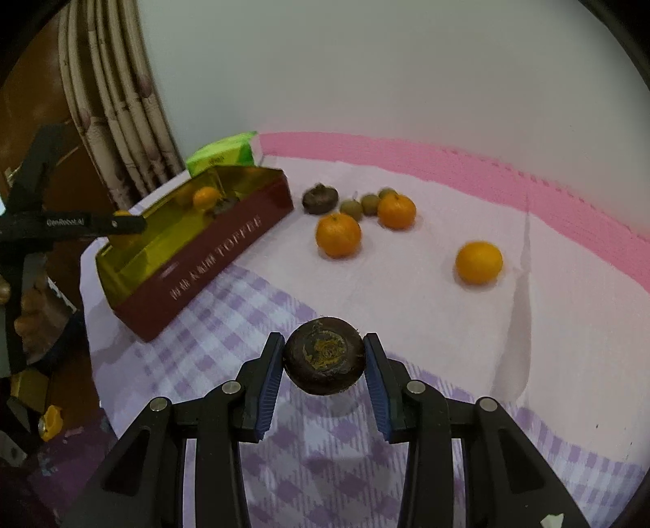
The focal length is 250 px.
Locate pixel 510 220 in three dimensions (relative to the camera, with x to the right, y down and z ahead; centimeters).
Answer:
(21.7, -6.5, 22.7)

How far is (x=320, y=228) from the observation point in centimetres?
21.4

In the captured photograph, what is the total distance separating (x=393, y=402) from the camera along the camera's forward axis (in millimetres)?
71

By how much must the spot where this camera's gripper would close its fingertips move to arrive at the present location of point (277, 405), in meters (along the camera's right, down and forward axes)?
(-0.030, 0.045, 0.011)

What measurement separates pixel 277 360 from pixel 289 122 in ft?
2.059

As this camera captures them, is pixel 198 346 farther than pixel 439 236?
No

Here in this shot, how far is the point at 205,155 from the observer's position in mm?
376

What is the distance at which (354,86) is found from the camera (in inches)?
15.44

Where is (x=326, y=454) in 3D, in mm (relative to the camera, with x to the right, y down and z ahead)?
(1, 101, 116)

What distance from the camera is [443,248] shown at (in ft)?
0.700

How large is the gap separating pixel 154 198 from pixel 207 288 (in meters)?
0.396

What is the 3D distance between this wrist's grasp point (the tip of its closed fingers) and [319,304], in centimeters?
6.4

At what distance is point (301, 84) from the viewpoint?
449 mm

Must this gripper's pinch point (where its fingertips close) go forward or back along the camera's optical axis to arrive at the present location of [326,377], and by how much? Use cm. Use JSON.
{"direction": "back", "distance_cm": 3.0}

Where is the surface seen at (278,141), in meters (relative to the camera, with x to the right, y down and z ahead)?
(-0.109, -0.319, 0.528)

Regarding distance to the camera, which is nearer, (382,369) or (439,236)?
(382,369)

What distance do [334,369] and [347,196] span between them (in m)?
0.243

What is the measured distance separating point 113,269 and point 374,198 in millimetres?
358

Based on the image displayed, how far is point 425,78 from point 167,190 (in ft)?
1.871

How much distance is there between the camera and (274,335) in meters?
0.115

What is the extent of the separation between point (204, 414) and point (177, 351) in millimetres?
144

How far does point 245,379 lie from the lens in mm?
84

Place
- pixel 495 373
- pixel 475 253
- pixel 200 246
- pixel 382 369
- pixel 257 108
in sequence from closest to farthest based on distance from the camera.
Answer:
1. pixel 382 369
2. pixel 495 373
3. pixel 475 253
4. pixel 200 246
5. pixel 257 108

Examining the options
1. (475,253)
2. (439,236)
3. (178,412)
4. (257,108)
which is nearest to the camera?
(178,412)

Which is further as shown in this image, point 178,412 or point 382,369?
point 382,369

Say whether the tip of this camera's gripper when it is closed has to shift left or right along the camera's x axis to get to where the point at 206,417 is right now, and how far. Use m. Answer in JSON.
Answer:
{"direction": "left", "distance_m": 0.036}

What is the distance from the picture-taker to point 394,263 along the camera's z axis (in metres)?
0.209
